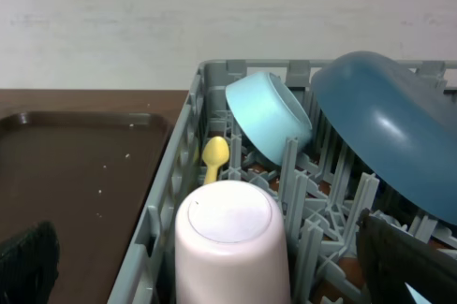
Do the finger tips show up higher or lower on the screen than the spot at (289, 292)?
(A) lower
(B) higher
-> (B)
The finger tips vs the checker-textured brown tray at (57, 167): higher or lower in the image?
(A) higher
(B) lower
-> (B)
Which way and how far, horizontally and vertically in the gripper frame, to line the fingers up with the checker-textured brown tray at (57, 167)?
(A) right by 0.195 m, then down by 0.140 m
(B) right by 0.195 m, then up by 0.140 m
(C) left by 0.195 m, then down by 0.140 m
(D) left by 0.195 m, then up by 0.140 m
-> (C)
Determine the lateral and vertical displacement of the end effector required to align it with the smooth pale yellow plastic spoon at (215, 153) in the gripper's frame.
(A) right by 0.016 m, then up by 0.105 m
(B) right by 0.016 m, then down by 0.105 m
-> (B)
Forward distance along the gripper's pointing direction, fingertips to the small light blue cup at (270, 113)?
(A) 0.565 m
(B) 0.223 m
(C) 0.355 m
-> (B)
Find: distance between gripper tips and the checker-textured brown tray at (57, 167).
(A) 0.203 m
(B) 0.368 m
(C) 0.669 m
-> (B)
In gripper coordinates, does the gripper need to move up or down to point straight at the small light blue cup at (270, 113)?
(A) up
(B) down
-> (B)
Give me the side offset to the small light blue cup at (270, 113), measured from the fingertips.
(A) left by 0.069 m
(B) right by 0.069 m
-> (B)
